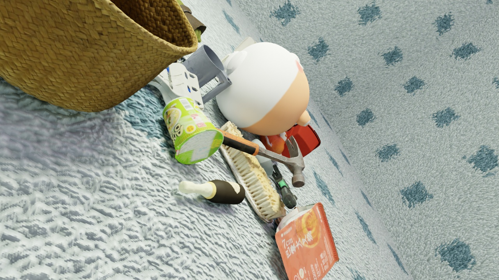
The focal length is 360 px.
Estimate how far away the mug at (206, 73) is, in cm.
92.2
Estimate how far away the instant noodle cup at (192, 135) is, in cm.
70.1
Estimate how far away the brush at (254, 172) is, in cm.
87.2
